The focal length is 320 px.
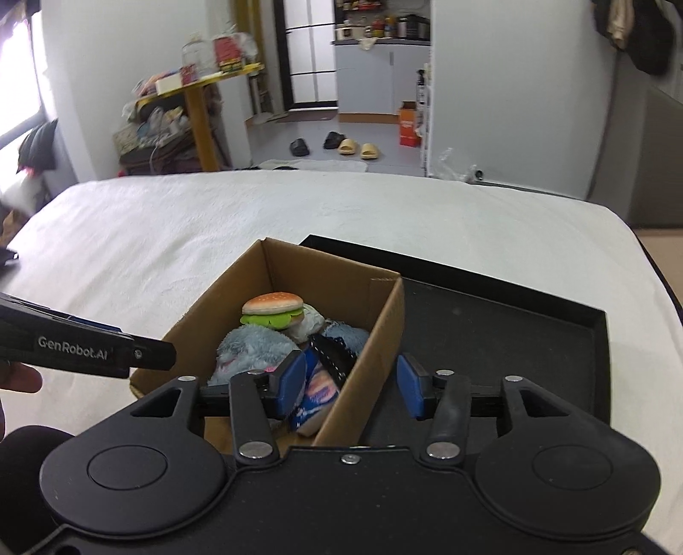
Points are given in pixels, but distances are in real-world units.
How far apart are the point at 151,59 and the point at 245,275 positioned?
1603 mm

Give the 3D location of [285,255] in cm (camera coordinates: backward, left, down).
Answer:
(-29.6, 6.2, -2.4)

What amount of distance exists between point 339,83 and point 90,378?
255.5 cm

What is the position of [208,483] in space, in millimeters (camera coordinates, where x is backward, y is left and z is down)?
(-43, 25, 36)

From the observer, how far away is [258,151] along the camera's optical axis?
6.569ft

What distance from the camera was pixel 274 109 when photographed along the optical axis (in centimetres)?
274.4

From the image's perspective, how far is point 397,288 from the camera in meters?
0.247

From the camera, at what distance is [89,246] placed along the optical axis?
1.675ft

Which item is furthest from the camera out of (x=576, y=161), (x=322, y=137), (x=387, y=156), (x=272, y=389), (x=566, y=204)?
(x=322, y=137)

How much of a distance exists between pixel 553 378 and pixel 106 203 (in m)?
1.011

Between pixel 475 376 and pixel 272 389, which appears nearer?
pixel 272 389

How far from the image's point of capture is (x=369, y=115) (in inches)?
91.23

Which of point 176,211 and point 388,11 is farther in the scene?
point 388,11

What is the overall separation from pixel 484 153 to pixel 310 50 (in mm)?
2121

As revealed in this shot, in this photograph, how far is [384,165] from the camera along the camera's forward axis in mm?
1683

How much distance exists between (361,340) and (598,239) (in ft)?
1.504

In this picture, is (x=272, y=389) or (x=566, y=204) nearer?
(x=272, y=389)

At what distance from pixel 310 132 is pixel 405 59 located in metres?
0.932

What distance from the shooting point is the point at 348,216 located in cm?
51.1

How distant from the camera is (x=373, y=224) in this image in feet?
1.609

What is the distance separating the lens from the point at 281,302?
0.268m

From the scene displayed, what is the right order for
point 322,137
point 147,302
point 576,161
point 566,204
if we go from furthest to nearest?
point 322,137, point 576,161, point 566,204, point 147,302

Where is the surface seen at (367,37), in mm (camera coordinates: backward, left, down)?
(-1933, -129, -1873)
